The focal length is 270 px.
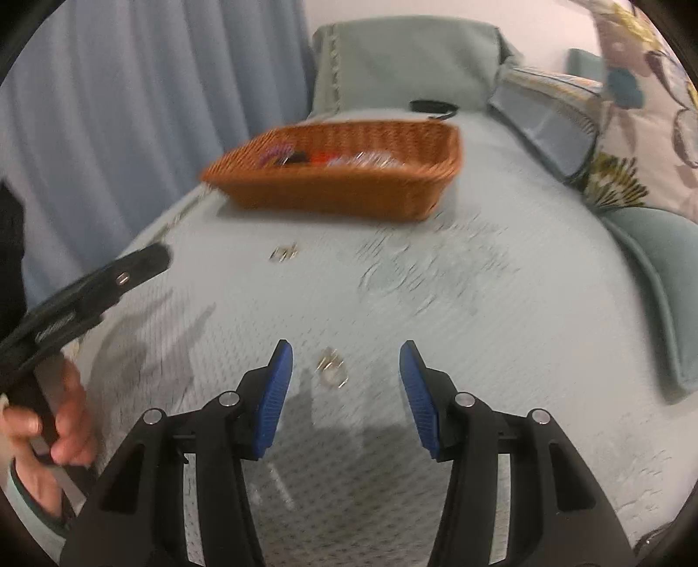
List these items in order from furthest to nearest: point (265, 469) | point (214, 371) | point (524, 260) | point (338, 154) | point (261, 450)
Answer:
point (338, 154) → point (524, 260) → point (214, 371) → point (265, 469) → point (261, 450)

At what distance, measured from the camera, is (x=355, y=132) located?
1.109 ft

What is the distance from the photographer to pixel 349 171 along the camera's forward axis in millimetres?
198

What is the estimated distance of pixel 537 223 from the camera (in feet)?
0.758

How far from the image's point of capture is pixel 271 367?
0.097 metres

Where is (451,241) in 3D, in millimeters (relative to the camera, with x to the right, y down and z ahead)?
(89, -36, 218)

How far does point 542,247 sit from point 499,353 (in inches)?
5.32

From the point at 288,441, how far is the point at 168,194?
62.2 cm

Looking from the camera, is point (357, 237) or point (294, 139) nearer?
point (357, 237)

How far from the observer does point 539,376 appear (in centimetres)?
12.5

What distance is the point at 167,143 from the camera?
0.490 metres

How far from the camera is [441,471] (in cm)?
10.2

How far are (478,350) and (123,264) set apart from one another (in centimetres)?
21.6

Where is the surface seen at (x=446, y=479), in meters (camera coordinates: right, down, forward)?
(0.047, 0.095, 0.098)

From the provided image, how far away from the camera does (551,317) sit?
5.99 inches

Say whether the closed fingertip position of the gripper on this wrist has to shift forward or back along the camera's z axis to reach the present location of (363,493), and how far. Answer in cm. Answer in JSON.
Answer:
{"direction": "back", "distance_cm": 2.9}

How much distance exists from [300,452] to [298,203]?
0.228 meters

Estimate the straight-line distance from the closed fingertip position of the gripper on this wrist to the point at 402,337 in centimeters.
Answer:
4.4

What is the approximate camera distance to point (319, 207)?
26.4 centimetres

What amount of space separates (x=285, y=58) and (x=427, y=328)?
1179mm

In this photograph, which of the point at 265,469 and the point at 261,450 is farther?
the point at 265,469

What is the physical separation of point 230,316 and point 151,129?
546 millimetres

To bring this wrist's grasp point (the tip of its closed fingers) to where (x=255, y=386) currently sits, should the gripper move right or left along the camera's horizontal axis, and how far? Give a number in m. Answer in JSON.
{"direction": "left", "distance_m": 0.033}

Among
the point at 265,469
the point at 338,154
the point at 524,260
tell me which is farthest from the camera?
the point at 338,154

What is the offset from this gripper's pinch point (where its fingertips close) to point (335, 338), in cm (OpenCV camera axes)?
(-0.9, -0.2, 3.6)

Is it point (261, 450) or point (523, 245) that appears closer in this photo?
point (261, 450)

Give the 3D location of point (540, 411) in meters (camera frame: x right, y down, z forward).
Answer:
(0.062, 0.041, 0.063)
